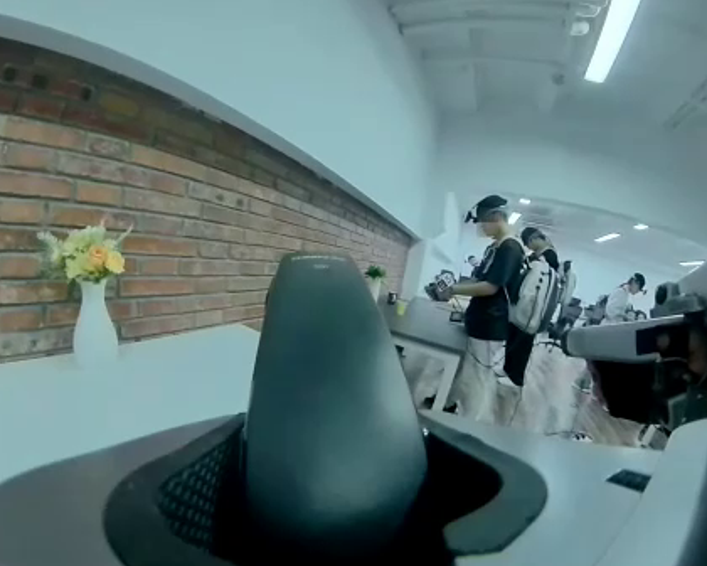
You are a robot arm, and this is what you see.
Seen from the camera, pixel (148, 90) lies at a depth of 42.7 cm.
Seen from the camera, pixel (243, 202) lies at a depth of 80.0 cm.
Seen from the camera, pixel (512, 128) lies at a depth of 245.3 cm.
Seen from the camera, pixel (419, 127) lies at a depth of 208.1 cm.
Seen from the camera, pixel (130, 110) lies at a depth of 40.5 cm.
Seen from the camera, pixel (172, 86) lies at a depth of 41.6 cm.
